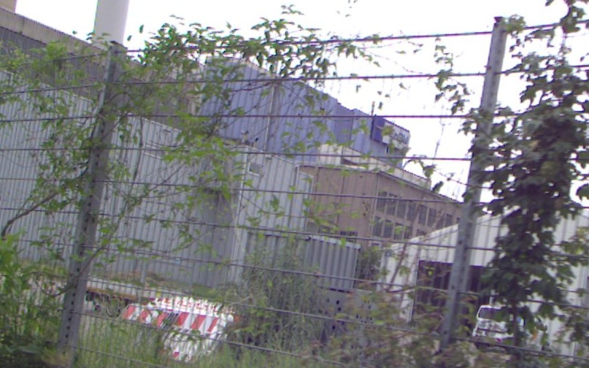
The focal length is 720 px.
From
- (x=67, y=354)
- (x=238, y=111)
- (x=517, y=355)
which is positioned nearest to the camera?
(x=517, y=355)

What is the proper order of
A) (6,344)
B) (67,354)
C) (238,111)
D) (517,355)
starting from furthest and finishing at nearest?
(6,344)
(67,354)
(238,111)
(517,355)

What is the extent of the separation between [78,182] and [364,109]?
6.54 ft

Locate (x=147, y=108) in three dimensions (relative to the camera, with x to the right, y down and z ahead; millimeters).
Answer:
(-857, -414, 4497)

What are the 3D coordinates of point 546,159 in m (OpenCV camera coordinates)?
(1.03, -0.10, 2.90)

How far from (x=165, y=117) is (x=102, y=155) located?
0.60m

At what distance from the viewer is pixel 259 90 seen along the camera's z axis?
4130mm

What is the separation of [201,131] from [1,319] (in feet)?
5.22

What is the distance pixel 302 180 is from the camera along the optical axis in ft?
12.5

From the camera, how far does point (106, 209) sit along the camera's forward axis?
455cm

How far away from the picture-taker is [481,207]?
3229 mm

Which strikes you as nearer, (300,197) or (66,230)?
(300,197)

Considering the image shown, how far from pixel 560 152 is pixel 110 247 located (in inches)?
101

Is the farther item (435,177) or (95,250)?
(95,250)

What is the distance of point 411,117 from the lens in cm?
336

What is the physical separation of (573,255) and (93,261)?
270 cm

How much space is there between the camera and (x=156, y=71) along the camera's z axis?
4112mm

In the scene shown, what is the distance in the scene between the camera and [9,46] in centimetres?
552

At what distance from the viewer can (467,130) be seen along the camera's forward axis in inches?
129

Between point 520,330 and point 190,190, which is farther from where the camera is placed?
point 190,190

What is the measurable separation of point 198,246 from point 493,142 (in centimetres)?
173

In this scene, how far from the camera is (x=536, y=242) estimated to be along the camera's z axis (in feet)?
9.95

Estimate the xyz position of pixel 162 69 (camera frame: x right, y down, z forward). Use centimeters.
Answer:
(-77, -64, 456)
